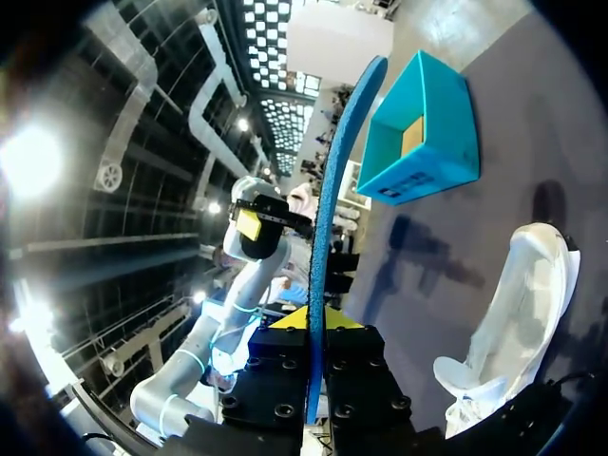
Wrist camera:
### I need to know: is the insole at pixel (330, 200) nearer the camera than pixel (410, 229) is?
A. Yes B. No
A. Yes

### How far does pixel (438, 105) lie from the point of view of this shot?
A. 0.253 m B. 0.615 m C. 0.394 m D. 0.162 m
A. 0.253 m

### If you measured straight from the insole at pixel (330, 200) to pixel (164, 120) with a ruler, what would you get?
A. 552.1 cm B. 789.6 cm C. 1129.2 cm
A. 552.1 cm

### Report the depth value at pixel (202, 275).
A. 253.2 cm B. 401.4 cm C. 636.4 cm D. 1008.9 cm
C. 636.4 cm

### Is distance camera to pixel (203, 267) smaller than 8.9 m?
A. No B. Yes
B. Yes

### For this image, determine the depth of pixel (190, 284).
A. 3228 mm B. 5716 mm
B. 5716 mm

